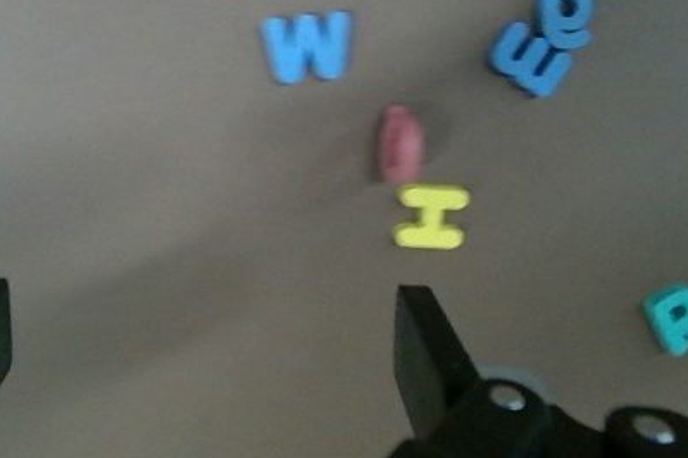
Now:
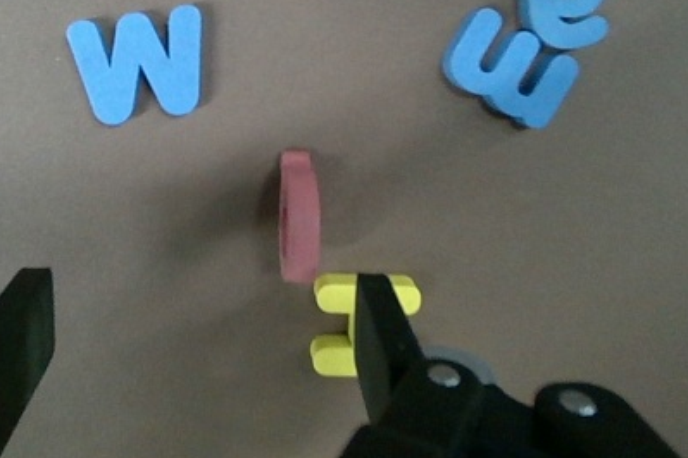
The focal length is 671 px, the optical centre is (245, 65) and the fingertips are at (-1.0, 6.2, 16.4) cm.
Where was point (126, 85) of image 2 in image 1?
[296, 59]
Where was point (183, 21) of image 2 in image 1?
[337, 21]
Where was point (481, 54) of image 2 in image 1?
[513, 49]
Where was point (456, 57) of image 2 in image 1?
[497, 50]
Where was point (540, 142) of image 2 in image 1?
[544, 105]
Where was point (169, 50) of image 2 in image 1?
[325, 38]
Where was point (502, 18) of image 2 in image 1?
[527, 28]
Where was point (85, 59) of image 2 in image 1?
[272, 41]
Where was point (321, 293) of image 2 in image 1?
[404, 195]
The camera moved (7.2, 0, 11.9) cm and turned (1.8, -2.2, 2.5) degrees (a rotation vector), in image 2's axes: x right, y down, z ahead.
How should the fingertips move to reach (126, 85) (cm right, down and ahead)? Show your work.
Same point in image 1: (296, 59)
Lens distortion: small
Corrected for the turn = (296, 59) rotated by (-1.8, 2.2, -2.5) degrees = (322, 77)
Shift in x = 322 - 126 = 196 px
Pixels from centre = 322 - 245 = 77 px
Depth = (focal length * move right - pixels from centre * move ahead) / shift = (671 * 7.2 - 77 * 11.9) / 196 = (4831.2 - 916.3) / 196 = 3914.9 / 196 = 20.0 cm
Right of the camera = (x - centre x) * depth / focal length = (126 - 245) * 20.0 / 671 = -3.5 cm
Down from the camera = (y - centre y) * depth / focal length = (85 - 65) * 20.0 / 671 = 0.6 cm
From the fingertips = (right, down, depth) - fingertips = (-3.5, 0.6, 20.0) - (-1.0, 6.2, 16.4) = (-2.5, -5.6, 3.6) cm
Between the fingers? no
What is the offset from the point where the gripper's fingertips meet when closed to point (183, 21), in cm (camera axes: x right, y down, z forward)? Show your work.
Same point in image 1: (337, 21)
Lens distortion: small
Corrected for the turn = (337, 21) rotated by (-1.8, 2.2, -2.5) degrees = (362, 37)
Shift in x = 362 - 183 = 179 px
Pixels from centre = 362 - 245 = 117 px
Depth = (focal length * move right - pixels from centre * move ahead) / shift = (671 * 7.2 - 117 * 11.9) / 179 = (4831.2 - 1392.3) / 179 = 3438.9 / 179 = 19.2 cm
Right of the camera = (x - centre x) * depth / focal length = (183 - 245) * 19.2 / 671 = -1.8 cm
Down from the camera = (y - centre y) * depth / focal length = (21 - 65) * 19.2 / 671 = -1.3 cm
From the fingertips = (right, down, depth) - fingertips = (-1.8, -1.3, 19.2) - (-1.0, 6.2, 16.4) = (-0.8, -7.5, 2.8) cm
Between the fingers? no
